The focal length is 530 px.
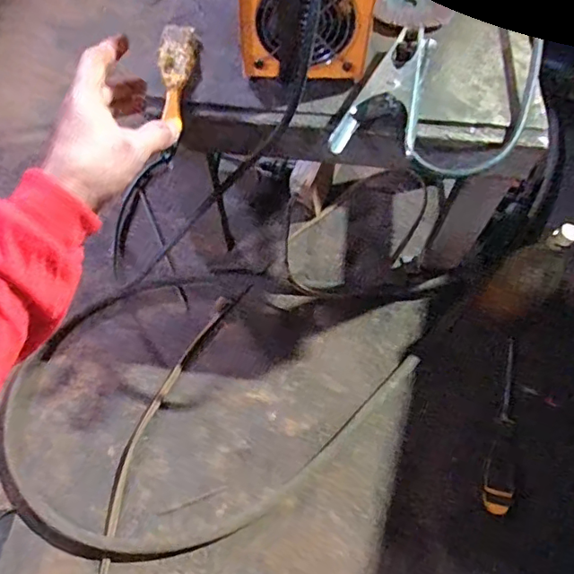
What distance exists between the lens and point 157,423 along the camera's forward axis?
2.106ft

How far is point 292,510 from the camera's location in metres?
0.61

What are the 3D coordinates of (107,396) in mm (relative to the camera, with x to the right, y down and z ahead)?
(-225, 137, 661)

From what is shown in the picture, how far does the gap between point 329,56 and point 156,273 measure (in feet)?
1.28

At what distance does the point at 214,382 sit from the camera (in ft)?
2.19

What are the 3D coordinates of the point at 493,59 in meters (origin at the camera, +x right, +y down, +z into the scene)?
(0.204, -0.225, 0.523)

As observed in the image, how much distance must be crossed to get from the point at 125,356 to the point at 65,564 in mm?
240

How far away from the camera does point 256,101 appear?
1.651ft

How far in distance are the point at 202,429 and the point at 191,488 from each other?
2.68 inches

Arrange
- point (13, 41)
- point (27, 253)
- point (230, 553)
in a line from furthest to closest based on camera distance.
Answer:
point (13, 41) > point (230, 553) > point (27, 253)

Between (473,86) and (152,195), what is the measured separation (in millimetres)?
475

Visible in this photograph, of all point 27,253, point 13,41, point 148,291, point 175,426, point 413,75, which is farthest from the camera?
point 13,41

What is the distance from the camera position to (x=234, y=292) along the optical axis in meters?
0.72

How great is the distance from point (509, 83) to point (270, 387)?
43.1cm

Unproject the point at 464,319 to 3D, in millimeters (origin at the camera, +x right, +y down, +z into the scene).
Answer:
(242, 45, 721)

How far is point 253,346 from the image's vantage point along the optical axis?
68.8 cm

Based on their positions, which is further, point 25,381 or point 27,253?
point 25,381

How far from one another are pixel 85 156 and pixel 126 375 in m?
0.38

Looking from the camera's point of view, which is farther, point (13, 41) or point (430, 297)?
point (13, 41)

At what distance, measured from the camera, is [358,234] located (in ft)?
2.54

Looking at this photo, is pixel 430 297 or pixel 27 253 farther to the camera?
pixel 430 297

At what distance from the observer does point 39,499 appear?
592 millimetres

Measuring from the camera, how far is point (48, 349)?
0.68 m
